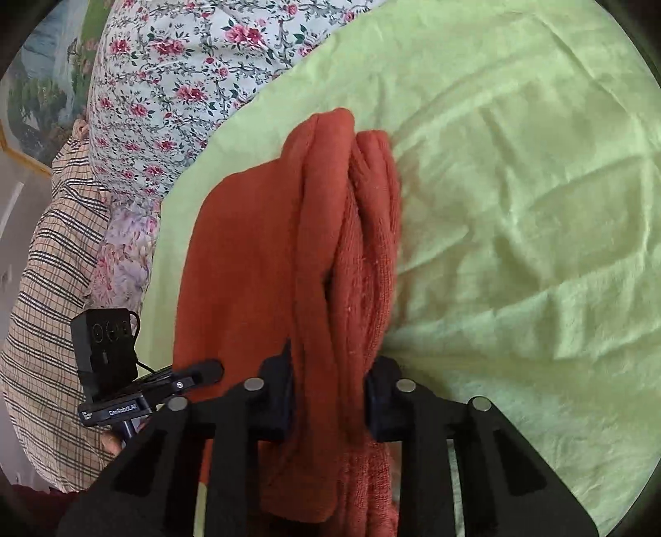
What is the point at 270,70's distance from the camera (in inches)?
10.52

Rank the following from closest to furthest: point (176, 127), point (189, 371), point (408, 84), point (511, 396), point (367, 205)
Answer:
point (511, 396)
point (367, 205)
point (408, 84)
point (189, 371)
point (176, 127)

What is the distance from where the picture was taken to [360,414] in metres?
0.080

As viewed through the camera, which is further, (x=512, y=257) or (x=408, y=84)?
(x=408, y=84)

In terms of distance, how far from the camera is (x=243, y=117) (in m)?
0.311

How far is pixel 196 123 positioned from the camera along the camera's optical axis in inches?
14.19

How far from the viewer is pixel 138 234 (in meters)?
0.601

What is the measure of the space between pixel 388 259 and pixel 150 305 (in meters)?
0.644

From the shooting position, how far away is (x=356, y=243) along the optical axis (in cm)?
9.8

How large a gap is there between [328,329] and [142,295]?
789mm

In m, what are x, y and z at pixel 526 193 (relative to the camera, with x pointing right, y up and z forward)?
(0.085, 0.034, 0.080)

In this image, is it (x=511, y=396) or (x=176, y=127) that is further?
(x=176, y=127)

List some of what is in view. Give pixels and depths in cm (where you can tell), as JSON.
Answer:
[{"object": "green sheet", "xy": [517, 207], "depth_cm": 8.3}, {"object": "rust-orange garment", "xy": [265, 264]}, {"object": "plaid cloth", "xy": [46, 289]}, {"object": "floral bedspread", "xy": [165, 83], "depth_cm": 26.3}]

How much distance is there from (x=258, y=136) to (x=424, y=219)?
26.2 centimetres

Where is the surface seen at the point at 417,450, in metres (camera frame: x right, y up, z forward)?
(0.023, -0.046, 0.052)

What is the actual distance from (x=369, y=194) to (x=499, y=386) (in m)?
0.094

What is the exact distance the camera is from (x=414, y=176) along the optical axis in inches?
5.03

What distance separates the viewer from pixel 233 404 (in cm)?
6.9
